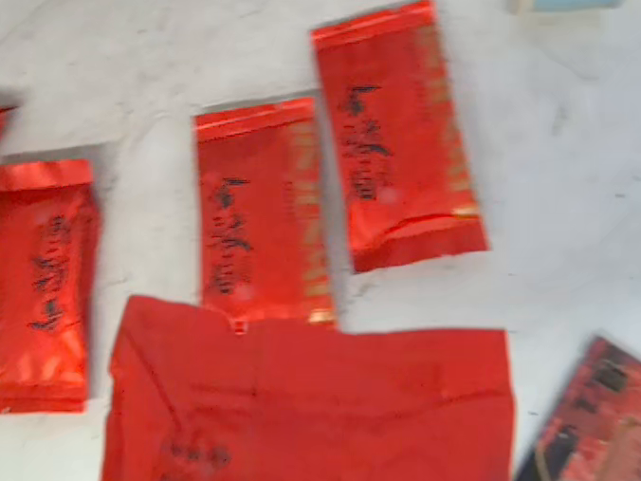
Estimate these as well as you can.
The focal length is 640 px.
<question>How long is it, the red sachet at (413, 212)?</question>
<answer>0.104 meters.</answer>
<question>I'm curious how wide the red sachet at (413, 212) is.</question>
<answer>0.048 meters.</answer>
